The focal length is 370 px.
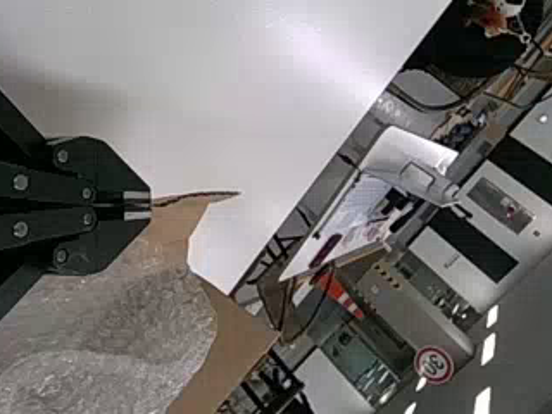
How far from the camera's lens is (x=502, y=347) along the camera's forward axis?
19.007 ft

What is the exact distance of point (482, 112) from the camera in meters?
4.423

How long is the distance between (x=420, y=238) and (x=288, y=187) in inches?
383.68

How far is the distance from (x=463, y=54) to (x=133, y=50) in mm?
978

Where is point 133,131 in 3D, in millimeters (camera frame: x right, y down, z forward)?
(-113, -60, 305)

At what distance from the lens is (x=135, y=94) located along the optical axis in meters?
0.285

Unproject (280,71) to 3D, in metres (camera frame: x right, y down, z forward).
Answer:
(0.005, -0.132, 0.364)

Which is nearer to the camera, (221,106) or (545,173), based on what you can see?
(221,106)

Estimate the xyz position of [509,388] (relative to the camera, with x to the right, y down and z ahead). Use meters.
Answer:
(2.937, 2.294, 4.470)

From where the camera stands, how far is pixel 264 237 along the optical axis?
0.580 m

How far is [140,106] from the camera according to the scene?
0.294m

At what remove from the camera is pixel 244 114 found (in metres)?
0.373

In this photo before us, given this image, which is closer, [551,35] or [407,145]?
[407,145]

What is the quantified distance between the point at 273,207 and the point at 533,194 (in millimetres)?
9463

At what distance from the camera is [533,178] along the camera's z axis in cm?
797.3

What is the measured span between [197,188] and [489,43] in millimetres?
907

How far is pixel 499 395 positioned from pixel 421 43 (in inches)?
204.12

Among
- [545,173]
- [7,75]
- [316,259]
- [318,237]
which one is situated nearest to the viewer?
[7,75]

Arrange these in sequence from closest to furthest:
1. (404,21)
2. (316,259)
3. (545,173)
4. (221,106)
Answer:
(221,106) < (404,21) < (316,259) < (545,173)

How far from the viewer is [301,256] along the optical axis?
1182 millimetres

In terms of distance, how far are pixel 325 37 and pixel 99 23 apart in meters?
0.215

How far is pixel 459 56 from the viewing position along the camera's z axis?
98.1 cm

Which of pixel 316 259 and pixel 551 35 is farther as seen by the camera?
pixel 551 35
